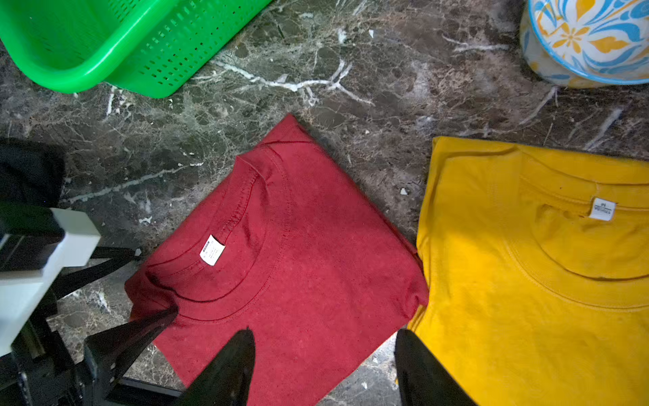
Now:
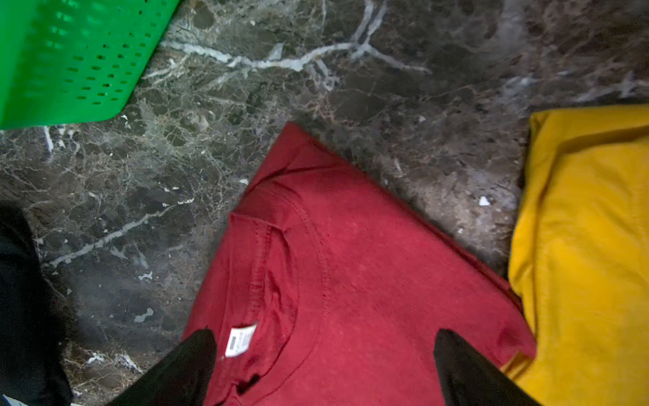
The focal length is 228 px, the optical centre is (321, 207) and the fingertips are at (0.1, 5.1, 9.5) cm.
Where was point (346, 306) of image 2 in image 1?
[298, 246]
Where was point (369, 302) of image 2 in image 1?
[316, 246]
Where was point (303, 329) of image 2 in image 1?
[262, 262]
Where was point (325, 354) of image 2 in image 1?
[274, 292]
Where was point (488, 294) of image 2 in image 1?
[399, 253]
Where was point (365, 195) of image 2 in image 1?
[327, 166]
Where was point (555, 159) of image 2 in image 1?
[441, 163]
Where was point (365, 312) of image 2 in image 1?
[312, 253]
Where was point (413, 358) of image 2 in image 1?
[341, 297]
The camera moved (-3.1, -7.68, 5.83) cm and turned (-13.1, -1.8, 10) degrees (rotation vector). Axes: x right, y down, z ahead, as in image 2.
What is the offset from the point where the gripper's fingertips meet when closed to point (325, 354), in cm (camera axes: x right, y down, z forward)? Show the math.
In image 1: (274, 292)
Lens distortion: small
Corrected for the turn = (274, 292) rotated by (13.1, 1.8, -10) degrees = (294, 242)
Shift in y = 242 - 354 = -112 px
Pixels from centre = 242 - 207 = 35 px
Depth = (focal length * move down - pixels from centre * move ahead) / shift = (228 * (-7.68) - 35 * 5.83) / (-112) = (-1751.04 - 204.05) / (-112) = -1955.09 / (-112) = 17.5 cm
Right of the camera ≈ 0.3 cm
Down from the camera ≈ 10.6 cm
Offset = (right, down, depth) - fingertips = (0.3, 10.6, 17.5) - (0.1, 5.1, 9.5) = (0.2, 5.5, 8.0) cm
Would the fingertips close on that exact spot? no
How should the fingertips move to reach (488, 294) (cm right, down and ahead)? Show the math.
In image 1: (399, 253)
Lens distortion: small
Corrected for the turn = (399, 253) rotated by (13.1, 1.8, -10) degrees = (408, 186)
Shift in y = 186 - 294 = -108 px
Pixels from centre = 186 - 207 = -21 px
Depth = (focal length * move down - pixels from centre * move ahead) / shift = (228 * (-7.68) - (-21) * 5.83) / (-108) = (-1751.04 - (-122.43)) / (-108) = -1628.61 / (-108) = 15.1 cm
Right of the camera ≈ 11.2 cm
Down from the camera ≈ 5.4 cm
Offset = (right, down, depth) - fingertips = (11.2, 5.4, 15.1) - (0.1, 5.1, 9.5) = (11.1, 0.3, 5.6) cm
Would the fingertips close on that exact spot? no
